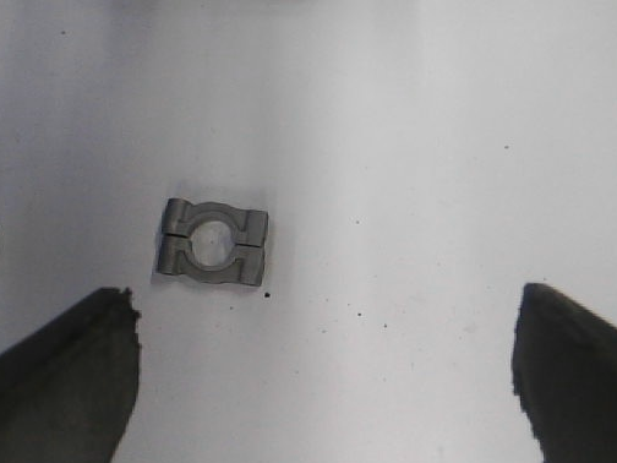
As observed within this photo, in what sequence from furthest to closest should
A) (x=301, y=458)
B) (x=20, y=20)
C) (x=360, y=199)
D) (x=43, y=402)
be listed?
(x=20, y=20) → (x=360, y=199) → (x=301, y=458) → (x=43, y=402)

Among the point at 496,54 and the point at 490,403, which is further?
the point at 496,54

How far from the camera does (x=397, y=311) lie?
1.010 feet

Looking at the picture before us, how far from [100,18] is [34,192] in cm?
10.7

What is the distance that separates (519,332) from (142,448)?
9.20 inches

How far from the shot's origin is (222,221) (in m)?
0.307

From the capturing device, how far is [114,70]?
335mm

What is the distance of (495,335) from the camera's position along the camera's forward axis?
305 millimetres

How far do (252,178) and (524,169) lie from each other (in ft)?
0.483

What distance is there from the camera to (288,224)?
0.317 meters

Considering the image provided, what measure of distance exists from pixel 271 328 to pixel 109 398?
8.19 inches

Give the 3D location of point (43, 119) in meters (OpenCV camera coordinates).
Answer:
(-0.144, -0.061, 0.328)

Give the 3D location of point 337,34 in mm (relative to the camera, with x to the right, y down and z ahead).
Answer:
(17, -113, 340)

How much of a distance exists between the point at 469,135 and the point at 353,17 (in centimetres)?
9.6

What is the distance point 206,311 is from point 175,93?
0.122 metres

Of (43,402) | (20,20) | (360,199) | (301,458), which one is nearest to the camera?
(43,402)

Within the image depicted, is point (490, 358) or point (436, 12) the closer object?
point (490, 358)

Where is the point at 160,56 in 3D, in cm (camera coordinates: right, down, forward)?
(-8.4, -9.9, 33.7)

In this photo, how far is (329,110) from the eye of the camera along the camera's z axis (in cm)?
33.0

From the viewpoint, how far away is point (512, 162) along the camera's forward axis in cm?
32.4

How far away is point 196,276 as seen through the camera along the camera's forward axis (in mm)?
301

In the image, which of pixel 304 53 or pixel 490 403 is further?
pixel 304 53

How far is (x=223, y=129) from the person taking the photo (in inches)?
12.90
